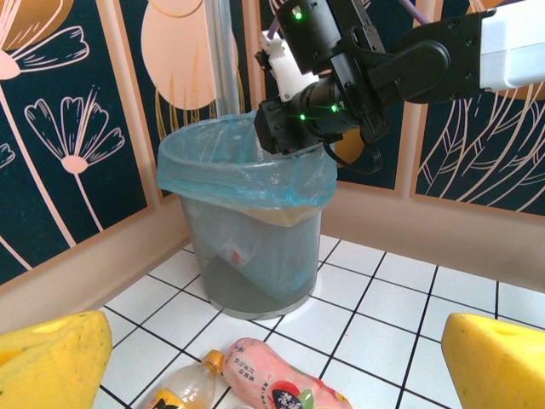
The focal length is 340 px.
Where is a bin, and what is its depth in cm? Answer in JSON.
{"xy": [252, 202], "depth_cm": 40.7}
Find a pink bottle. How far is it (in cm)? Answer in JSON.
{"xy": [260, 377], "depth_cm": 40.2}
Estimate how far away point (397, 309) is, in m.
0.559
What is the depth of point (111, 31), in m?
0.562
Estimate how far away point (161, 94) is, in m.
0.674
